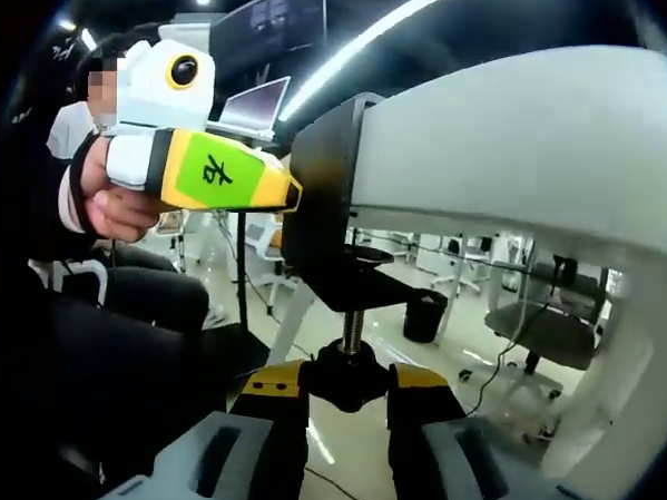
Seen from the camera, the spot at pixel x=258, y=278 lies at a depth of 1.741 m.
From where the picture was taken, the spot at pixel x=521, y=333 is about 0.524 m away.
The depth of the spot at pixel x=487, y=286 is 2.520 m.
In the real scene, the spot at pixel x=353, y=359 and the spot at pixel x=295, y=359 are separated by 1.072 m, point to point.
